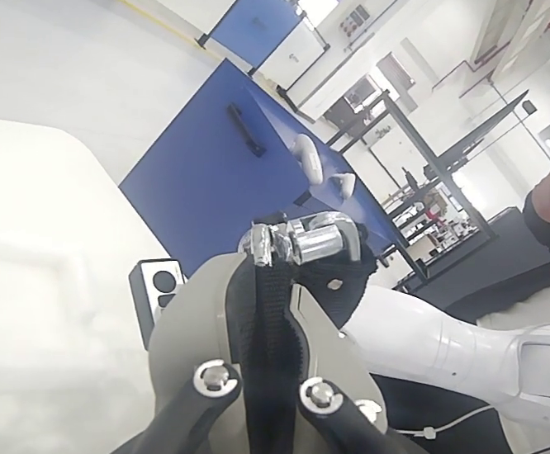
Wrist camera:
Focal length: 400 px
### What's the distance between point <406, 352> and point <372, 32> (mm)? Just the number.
5748

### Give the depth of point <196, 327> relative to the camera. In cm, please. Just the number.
10.5

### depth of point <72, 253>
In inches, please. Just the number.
17.0

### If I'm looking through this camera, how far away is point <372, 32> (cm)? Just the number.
541.1

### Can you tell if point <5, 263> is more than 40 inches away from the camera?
Nope.

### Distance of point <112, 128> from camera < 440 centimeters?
Yep.

